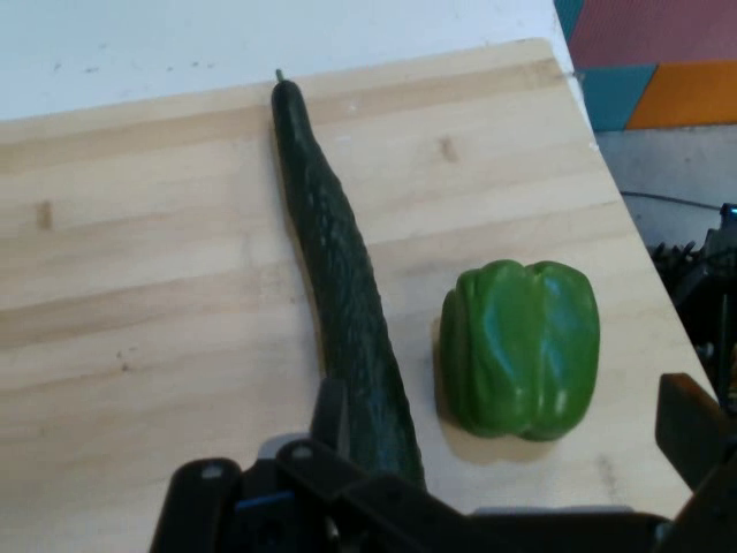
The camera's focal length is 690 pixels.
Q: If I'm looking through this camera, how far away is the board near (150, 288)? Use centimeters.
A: 39.6 centimeters.
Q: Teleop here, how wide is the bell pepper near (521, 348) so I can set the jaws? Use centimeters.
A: 7.6 centimeters.
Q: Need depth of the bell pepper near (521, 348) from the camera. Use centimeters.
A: 32.2 centimeters.
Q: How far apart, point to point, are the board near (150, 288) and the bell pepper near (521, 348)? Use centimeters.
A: 21.0 centimeters.
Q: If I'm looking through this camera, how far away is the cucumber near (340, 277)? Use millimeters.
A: 364 millimeters.
